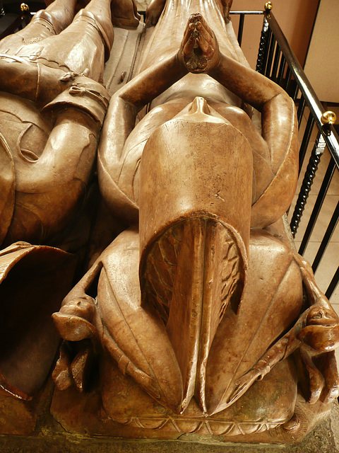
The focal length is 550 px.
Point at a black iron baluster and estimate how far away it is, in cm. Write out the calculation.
Pixel: (306, 183)
Edges: (299, 253), (319, 132)
Span in pixels = sqrt((319 - 299)**2 + (253 - 132)**2) = 123 px
Actual span ~ 42.0 cm
Depth = focal length * actual span / span in pixels = 550 * 42.0 / 123 = 187.8 cm
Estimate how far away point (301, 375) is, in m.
1.328
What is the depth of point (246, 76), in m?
1.696
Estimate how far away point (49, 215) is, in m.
1.518
